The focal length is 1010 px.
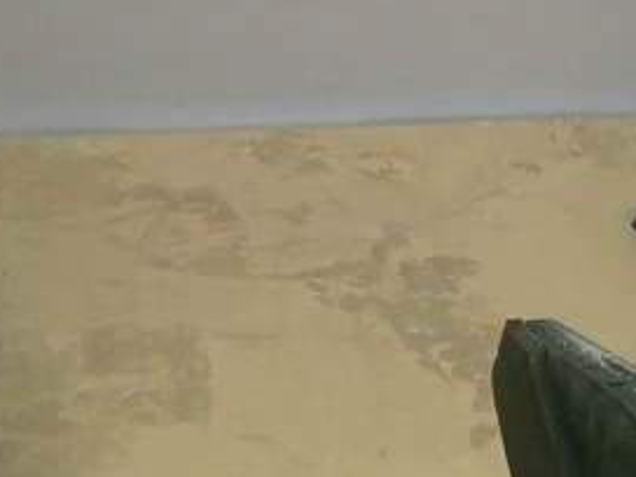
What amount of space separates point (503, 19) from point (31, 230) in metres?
0.435

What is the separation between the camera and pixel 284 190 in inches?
29.36

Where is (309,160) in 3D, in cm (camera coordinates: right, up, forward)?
(-0.8, 6.2, 78.2)

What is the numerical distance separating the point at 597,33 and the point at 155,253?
1.514ft

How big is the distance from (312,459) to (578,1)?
50.2 cm

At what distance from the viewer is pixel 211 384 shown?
1.898 feet

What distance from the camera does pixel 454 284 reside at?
0.688 meters

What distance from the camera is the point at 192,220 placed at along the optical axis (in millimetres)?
697

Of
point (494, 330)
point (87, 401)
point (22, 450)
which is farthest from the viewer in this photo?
point (494, 330)

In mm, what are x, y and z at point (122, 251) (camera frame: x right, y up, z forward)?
(-130, -8, 661)

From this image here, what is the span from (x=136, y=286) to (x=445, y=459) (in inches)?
8.53

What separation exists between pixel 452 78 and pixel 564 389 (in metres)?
0.767

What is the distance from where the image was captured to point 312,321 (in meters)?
0.636

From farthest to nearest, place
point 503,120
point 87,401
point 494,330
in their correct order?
point 503,120 > point 494,330 > point 87,401

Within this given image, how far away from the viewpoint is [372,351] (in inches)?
24.46

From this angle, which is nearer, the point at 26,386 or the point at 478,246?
the point at 26,386

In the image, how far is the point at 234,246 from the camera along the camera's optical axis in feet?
2.236

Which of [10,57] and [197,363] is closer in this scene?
[197,363]

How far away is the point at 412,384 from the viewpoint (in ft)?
1.984

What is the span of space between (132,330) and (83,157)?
0.190 m

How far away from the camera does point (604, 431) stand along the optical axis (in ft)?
0.372

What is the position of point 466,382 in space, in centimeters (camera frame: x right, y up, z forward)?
(8.8, -8.5, 61.5)
